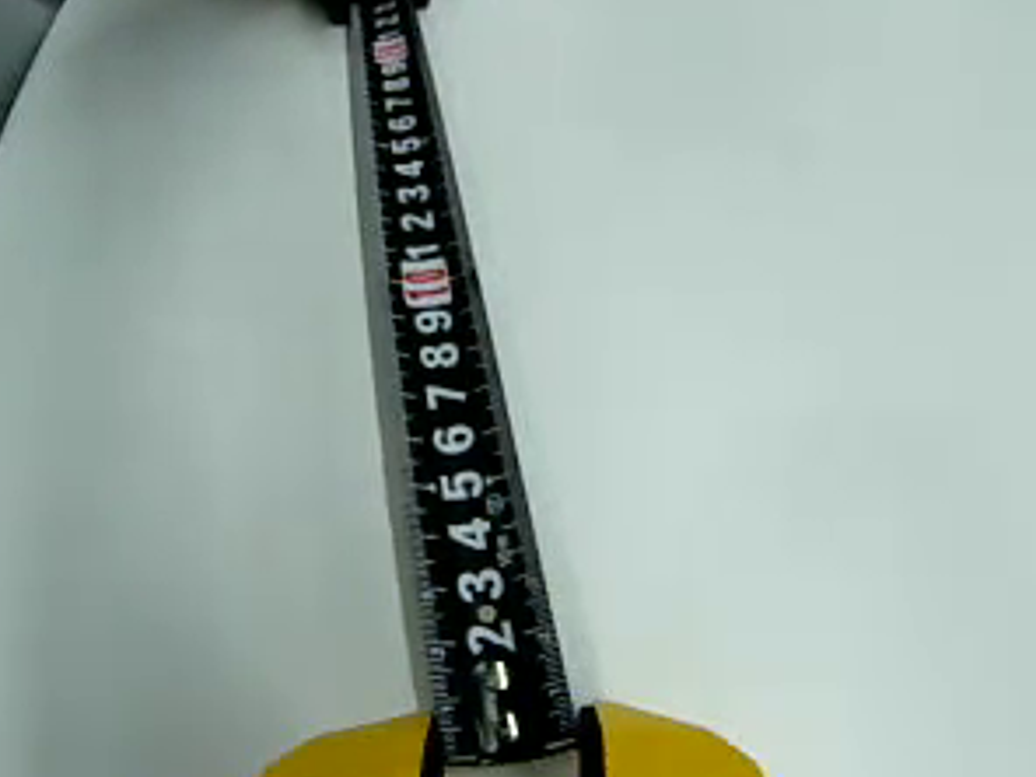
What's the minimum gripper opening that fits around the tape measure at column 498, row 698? About 26 millimeters.
